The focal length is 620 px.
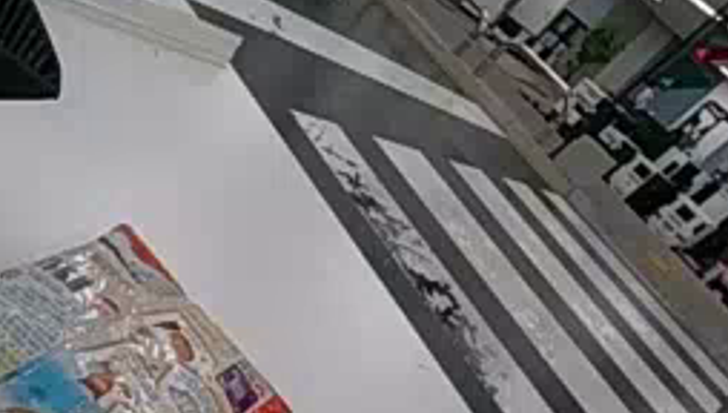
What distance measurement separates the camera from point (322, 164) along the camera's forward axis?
9.465ft

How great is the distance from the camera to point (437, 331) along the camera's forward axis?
97.19 inches

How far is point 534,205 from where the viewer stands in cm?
530.5

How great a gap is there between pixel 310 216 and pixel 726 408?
16.777 feet

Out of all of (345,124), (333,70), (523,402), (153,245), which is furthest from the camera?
(333,70)

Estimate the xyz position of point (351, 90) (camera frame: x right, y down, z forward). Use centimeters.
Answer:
(-9.9, -74.3, 410.3)

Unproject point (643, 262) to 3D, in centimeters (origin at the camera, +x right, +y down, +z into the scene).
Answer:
(276.7, 57.6, 656.0)

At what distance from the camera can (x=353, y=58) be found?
4740mm

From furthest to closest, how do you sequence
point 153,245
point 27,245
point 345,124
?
point 345,124 → point 153,245 → point 27,245

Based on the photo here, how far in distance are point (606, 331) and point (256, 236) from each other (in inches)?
155.19

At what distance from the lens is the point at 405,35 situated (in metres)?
7.071

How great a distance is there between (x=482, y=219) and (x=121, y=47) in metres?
3.489

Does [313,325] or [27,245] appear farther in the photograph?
[313,325]

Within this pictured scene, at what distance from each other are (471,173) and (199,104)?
408.2cm

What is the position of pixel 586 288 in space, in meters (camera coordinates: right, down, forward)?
(1.527, 0.579, 4.507)

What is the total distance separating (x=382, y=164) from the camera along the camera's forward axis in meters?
3.451

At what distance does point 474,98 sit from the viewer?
7.082 m

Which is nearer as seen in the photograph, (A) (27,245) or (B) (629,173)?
(A) (27,245)

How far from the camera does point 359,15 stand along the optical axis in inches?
243.43

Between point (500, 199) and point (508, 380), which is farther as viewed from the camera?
point (500, 199)

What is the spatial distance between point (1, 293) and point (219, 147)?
15.17 inches

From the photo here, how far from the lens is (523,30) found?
1464.0 cm

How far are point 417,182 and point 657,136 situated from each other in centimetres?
718.8
